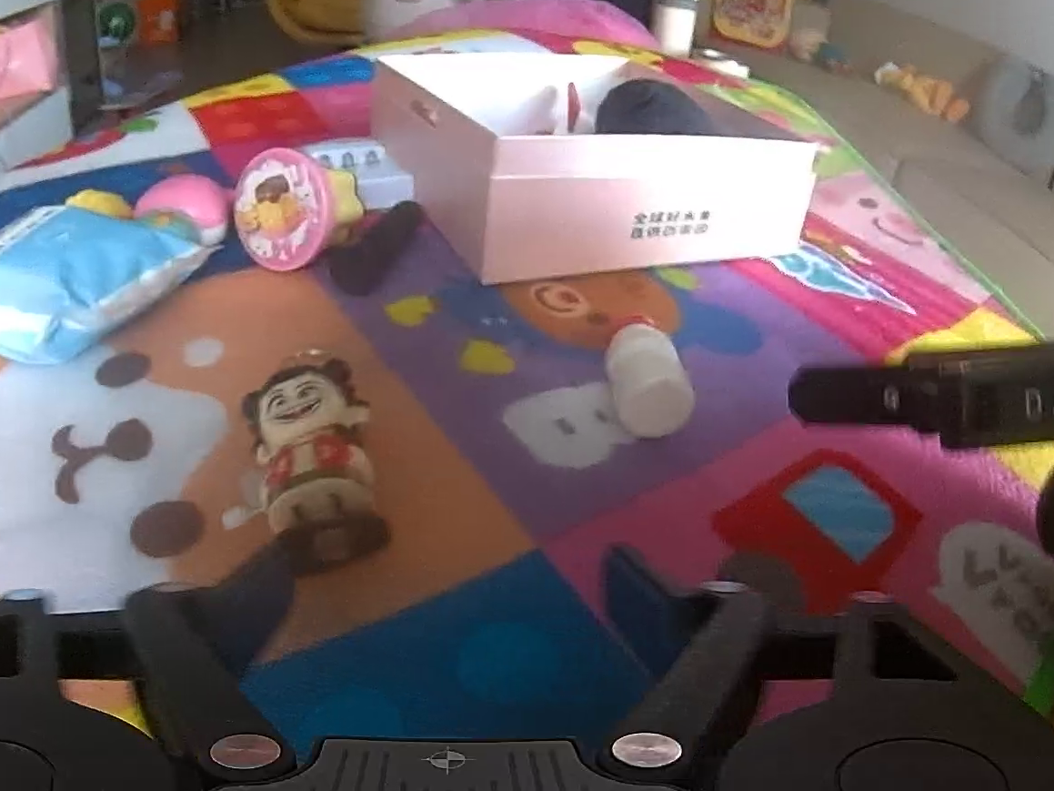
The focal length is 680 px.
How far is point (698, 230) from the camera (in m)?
0.319
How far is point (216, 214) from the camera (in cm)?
30.4
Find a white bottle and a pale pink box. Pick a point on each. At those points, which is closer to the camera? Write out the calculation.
White bottle: at (652, 390), depth ≈ 21.6 cm
Pale pink box: at (531, 205), depth ≈ 28.1 cm
Comparison: 21.6 < 28.1
Closer to the camera: white bottle
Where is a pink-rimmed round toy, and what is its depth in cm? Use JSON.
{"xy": [294, 205], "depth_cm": 28.7}
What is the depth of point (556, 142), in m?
0.268
